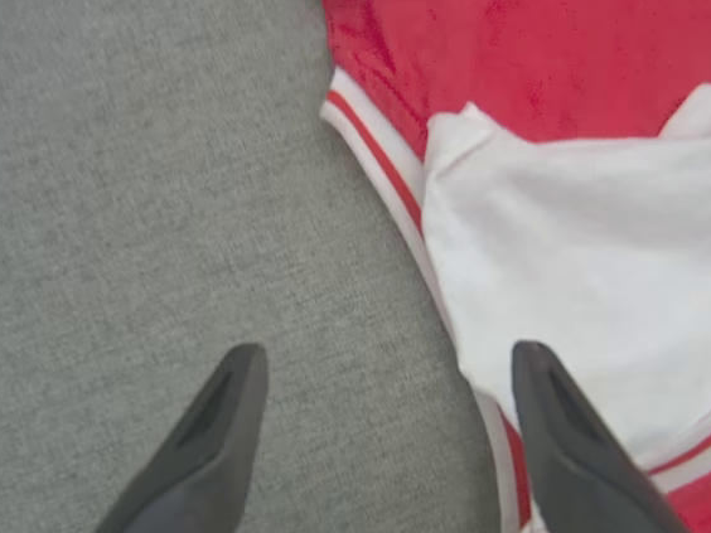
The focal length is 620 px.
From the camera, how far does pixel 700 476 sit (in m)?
0.153

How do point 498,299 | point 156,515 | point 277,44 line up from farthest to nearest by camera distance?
point 277,44 → point 498,299 → point 156,515

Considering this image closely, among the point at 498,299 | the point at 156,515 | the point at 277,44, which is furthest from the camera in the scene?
the point at 277,44

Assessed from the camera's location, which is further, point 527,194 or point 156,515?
point 527,194

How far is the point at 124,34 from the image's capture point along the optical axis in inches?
7.34

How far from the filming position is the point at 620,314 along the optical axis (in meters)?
0.161

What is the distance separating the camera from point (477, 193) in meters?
0.159

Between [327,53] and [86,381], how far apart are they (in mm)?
116

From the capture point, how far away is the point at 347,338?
0.547 feet

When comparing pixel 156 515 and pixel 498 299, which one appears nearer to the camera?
pixel 156 515

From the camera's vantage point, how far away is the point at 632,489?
7.2 centimetres

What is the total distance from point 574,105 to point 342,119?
67mm

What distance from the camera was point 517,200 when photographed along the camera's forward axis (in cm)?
16.0

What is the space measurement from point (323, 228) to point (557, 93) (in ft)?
0.253

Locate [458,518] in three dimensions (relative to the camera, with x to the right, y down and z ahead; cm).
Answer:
(2.8, 6.8, 15.9)

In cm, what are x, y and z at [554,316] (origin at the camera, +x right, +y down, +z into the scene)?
(5.3, 1.3, 16.0)

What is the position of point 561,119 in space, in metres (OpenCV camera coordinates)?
(0.059, -0.042, 0.176)

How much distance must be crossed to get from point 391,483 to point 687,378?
0.083 m

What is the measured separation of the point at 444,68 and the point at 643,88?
0.060m

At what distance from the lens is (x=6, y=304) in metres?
0.166

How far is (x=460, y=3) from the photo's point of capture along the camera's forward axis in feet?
0.593
